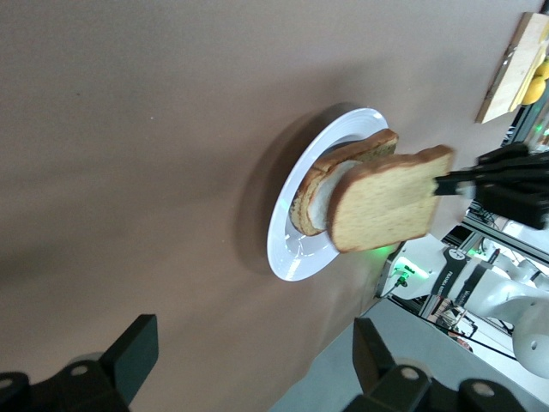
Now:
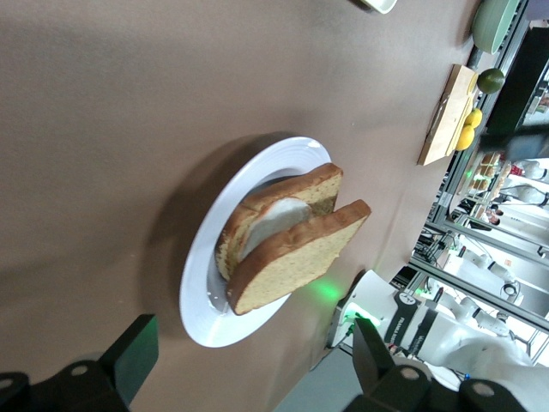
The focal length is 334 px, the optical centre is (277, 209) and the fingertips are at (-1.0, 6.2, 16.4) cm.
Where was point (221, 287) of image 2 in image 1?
[295, 234]
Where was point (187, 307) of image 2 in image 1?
[271, 246]
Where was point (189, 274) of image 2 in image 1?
[275, 219]
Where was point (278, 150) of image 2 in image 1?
[345, 120]
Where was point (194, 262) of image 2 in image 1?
[279, 209]
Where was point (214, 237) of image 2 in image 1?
[292, 192]
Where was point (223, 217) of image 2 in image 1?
[300, 176]
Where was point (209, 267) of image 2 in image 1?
[287, 218]
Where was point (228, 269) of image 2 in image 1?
[300, 219]
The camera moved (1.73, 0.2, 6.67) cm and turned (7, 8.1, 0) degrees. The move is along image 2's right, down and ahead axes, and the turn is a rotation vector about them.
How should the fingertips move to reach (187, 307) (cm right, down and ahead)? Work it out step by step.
Match in image 1: (271, 246)
Lens distortion: small
With the camera's turn undone = (271, 246) rotated by (-7, -8.1, 0) degrees = (223, 289)
Parallax in x = 223 − 187 = 36 px
Pixels from centre = 223 − 277 = -54 px
Depth = (focal length × move right − pixels from centre × move ahead) / parallax = (334 × 1.73 − (-54) × 6.67) / 36 = (577.82 − (-360.18)) / 36 = 938 / 36 = 26.1 cm
Right of the camera = (x − centre x) × depth / focal length = (187 − 277) × 26.1 / 334 = -7.0 cm
Down from the camera = (y − centre y) × depth / focal length = (307 − 209) × 26.1 / 334 = 7.7 cm
From the fingertips = (right, down, depth) − fingertips = (-7.0, 7.7, 26.1) − (-1.0, 6.2, 16.4) = (-6.0, 1.5, 9.7) cm
Between the fingers? no
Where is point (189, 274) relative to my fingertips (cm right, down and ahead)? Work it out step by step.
Match in image 1: (275, 219)
Lens distortion: small
With the camera's turn undone = (275, 219) rotated by (-7, -8.1, 0) degrees = (227, 261)
Parallax in x = 227 − 189 = 38 px
Pixels from centre = 227 − 277 = -50 px
Depth = (focal length × move right − pixels from centre × move ahead) / parallax = (334 × 1.73 − (-50) × 6.67) / 38 = (577.82 − (-333.5)) / 38 = 911.32 / 38 = 24.0 cm
Right of the camera = (x − centre x) × depth / focal length = (189 − 277) × 24.0 / 334 = -6.3 cm
Down from the camera = (y − centre y) × depth / focal length = (274 − 209) × 24.0 / 334 = 4.7 cm
From the fingertips = (right, down, depth) − fingertips = (-6.3, 4.7, 24.0) − (-1.0, 6.2, 16.4) = (-5.3, -1.5, 7.6) cm
Between the fingers? no
